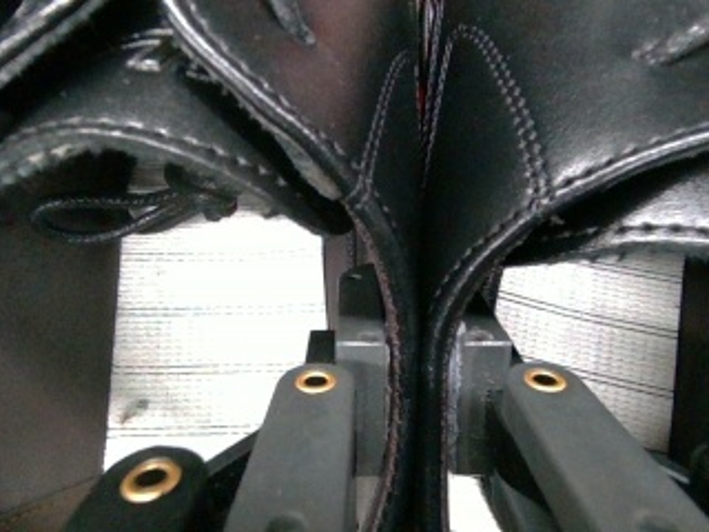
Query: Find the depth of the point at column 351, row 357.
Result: 75 millimeters
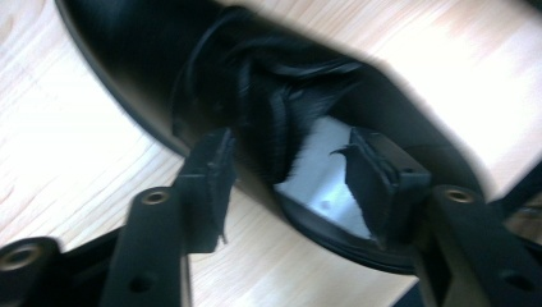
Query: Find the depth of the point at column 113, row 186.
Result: 208 millimeters
